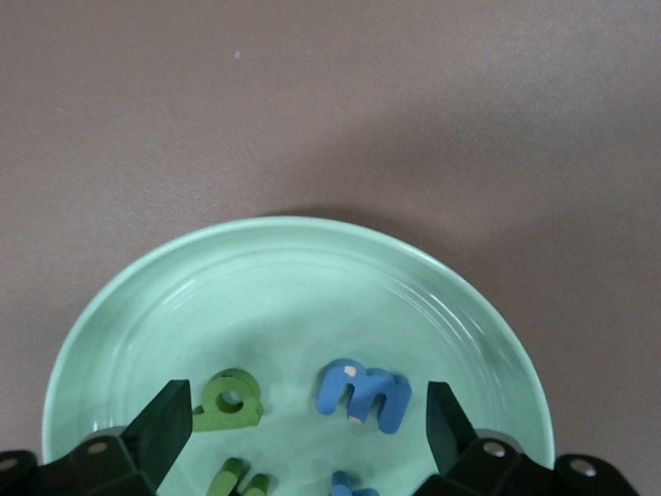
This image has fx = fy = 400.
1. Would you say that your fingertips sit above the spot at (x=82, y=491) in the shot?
yes
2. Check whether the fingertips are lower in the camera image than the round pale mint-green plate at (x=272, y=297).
yes
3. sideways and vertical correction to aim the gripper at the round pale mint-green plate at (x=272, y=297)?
left by 1.5 cm, up by 4.3 cm
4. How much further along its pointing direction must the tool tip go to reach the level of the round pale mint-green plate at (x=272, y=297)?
0.6 cm
